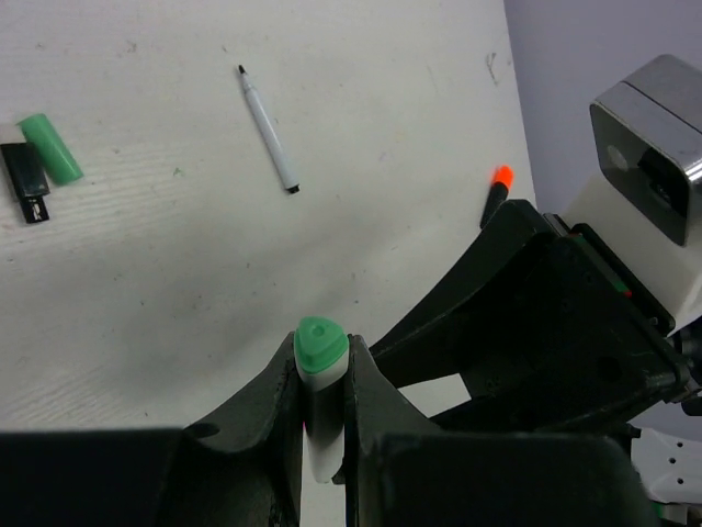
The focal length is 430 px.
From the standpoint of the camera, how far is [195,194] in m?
0.249

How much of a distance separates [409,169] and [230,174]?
0.666 feet

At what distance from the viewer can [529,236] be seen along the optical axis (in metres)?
0.158

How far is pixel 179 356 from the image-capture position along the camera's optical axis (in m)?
0.238

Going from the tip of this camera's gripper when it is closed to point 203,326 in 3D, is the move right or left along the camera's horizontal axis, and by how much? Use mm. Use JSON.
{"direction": "left", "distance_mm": 82}

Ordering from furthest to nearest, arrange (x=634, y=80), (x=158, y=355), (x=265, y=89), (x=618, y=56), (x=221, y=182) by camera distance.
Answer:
(x=618, y=56) > (x=265, y=89) > (x=221, y=182) > (x=158, y=355) > (x=634, y=80)

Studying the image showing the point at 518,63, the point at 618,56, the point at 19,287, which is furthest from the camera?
the point at 518,63

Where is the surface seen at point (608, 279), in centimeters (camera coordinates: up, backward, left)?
(-0.4, -14.4, -8.5)

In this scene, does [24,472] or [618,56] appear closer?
[24,472]

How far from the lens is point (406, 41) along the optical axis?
423 millimetres

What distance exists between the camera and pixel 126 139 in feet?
0.725

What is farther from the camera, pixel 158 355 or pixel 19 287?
pixel 158 355

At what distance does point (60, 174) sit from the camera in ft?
0.630

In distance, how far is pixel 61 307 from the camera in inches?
7.74

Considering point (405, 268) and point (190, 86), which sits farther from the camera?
point (405, 268)

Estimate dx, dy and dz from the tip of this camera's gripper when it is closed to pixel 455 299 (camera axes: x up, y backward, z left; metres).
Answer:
(0.011, -0.028, -0.049)

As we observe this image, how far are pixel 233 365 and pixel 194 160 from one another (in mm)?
125

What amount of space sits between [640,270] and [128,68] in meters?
0.255

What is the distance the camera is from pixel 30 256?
7.41 inches

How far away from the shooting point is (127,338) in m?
0.218

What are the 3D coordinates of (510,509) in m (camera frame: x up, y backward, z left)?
(-0.017, -0.030, -0.011)

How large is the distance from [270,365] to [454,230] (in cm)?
39.8

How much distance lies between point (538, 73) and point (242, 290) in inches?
24.42

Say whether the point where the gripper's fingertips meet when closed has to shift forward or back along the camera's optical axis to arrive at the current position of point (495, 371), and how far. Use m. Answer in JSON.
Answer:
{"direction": "forward", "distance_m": 0.045}

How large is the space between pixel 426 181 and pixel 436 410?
0.768 ft

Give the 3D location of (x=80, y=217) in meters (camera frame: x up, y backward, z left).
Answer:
(0.024, -0.204, 0.134)

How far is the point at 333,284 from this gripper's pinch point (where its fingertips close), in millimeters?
185
